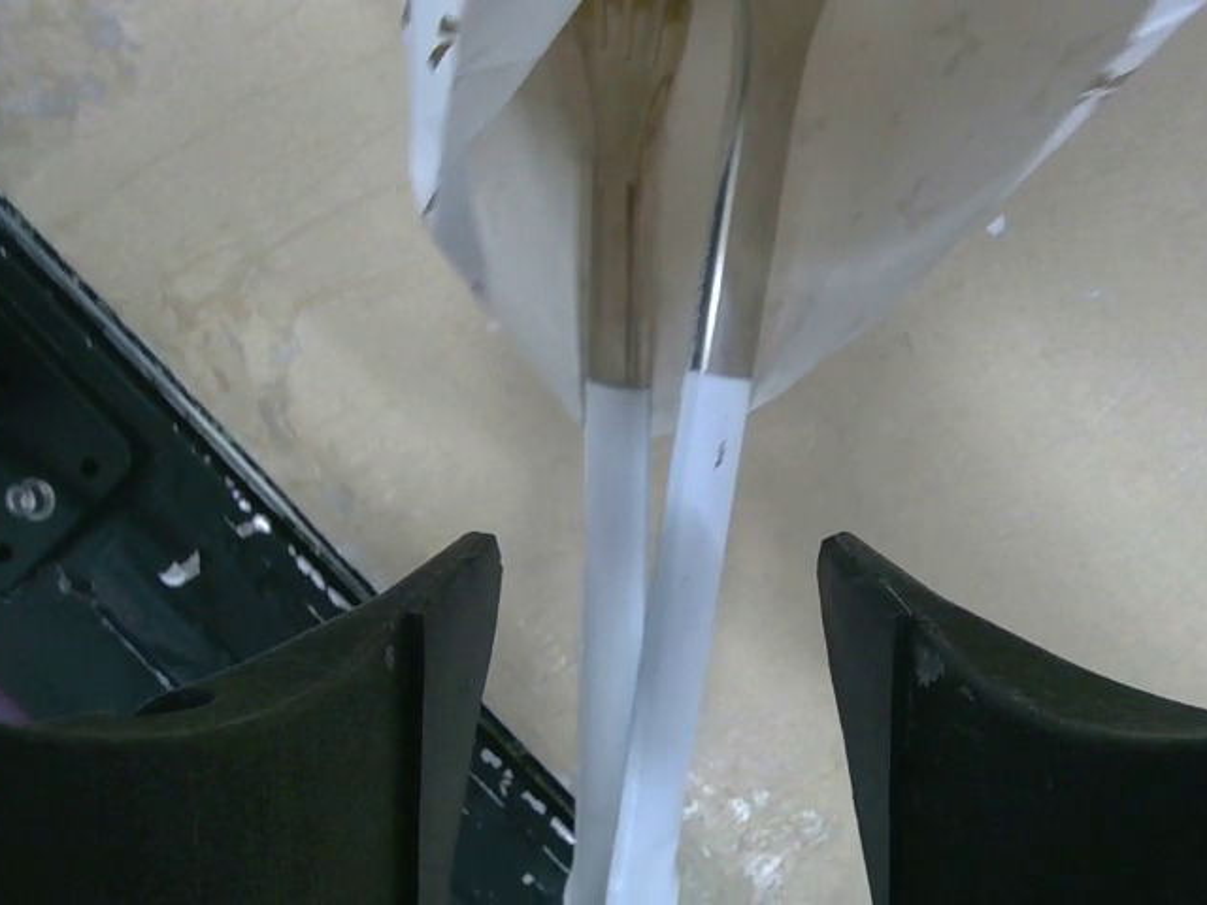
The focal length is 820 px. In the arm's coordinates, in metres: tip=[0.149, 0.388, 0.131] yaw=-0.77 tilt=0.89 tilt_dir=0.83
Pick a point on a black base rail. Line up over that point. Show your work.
Black base rail: pixel (25, 474)
Spot straight below the gripper: (679, 508)
Error right in the image ~ -0.210 m
Error up in the image ~ 0.012 m
Image right, in the arm's axes = (cos(yaw), sin(yaw)) = (cos(-0.77), sin(-0.77)) = (0.718, -0.696)
Image up, in the arm's axes = (-sin(yaw), cos(yaw)) = (0.696, 0.718)
Move = error right * image right + error up * image up = -0.210 * (0.718, -0.696) + 0.012 * (0.696, 0.718) = (-0.142, 0.155) m
Target = tip + move = (0.149, 0.388) + (-0.142, 0.155) = (0.007, 0.543) m
Distance to move = sqrt((-0.142)**2 + 0.155**2) = 0.210 m
Lined up before moving (within 0.02 m)? 0.210 >= 0.02, so no
